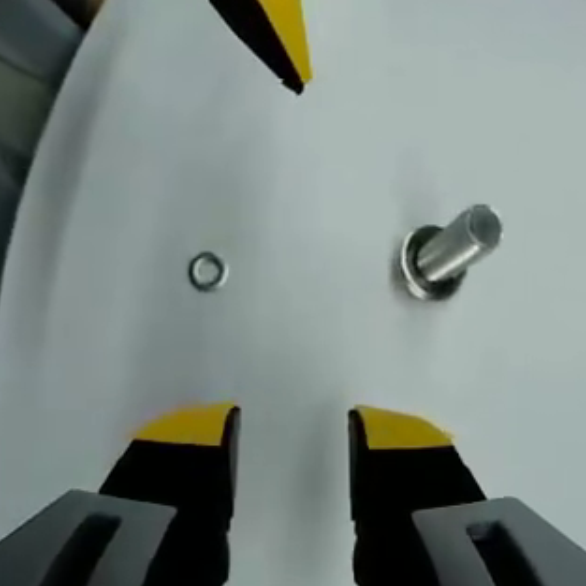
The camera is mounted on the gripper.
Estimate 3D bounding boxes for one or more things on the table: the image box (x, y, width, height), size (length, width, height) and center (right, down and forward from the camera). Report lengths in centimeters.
silver metal bolt: [399, 204, 105, 96]; [3.3, 2.5, 6.6]; [6.4, -1.4, 16.4] cm

